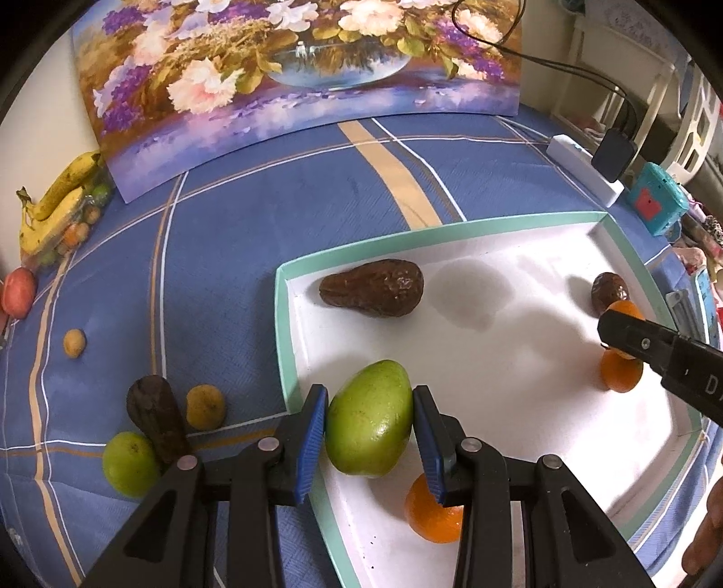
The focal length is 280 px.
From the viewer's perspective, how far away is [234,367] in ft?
0.488

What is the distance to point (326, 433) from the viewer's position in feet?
0.333

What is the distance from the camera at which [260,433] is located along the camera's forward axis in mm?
133

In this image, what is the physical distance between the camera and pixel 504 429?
0.427ft

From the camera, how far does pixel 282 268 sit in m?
0.142

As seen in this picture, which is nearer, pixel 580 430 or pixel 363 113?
pixel 580 430

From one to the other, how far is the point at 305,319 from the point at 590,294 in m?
0.216

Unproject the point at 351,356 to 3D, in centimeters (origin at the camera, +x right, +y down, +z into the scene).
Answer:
(-0.7, 2.1, 15.0)

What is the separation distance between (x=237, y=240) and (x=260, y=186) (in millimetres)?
66

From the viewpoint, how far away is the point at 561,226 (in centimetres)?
17.8

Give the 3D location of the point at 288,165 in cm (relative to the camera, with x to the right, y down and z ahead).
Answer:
(-7.3, -14.6, 22.9)

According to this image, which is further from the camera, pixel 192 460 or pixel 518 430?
pixel 518 430

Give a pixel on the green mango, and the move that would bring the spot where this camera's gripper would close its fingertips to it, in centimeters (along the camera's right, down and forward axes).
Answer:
(368, 428), offset (0.2, 0.4, -3.7)

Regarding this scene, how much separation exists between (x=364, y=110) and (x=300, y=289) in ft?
0.866

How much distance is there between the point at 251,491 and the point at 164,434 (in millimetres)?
96

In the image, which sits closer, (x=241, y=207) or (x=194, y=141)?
(x=241, y=207)

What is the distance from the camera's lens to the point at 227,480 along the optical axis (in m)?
0.062

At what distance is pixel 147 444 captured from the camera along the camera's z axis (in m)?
0.104

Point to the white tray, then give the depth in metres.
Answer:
[284, 326], 0.134 metres
